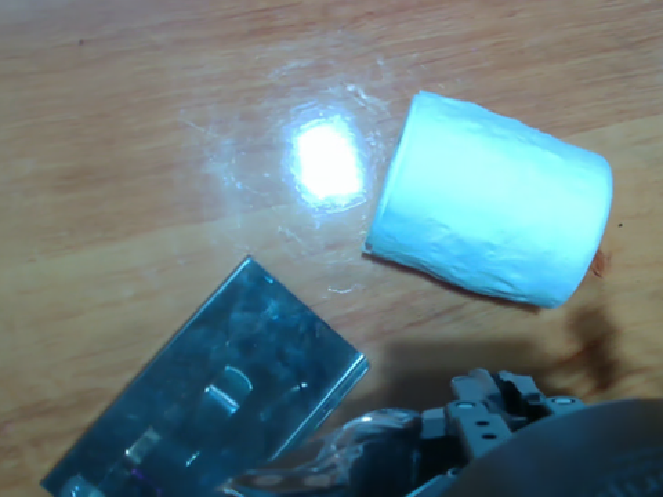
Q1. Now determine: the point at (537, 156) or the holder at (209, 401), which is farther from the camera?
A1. holder at (209, 401)

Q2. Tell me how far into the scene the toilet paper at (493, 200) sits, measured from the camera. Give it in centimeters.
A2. 30.1

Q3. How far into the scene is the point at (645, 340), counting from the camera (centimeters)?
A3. 38.5

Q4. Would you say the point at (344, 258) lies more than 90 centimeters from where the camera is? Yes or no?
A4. no

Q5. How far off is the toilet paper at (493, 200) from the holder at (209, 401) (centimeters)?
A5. 21.2

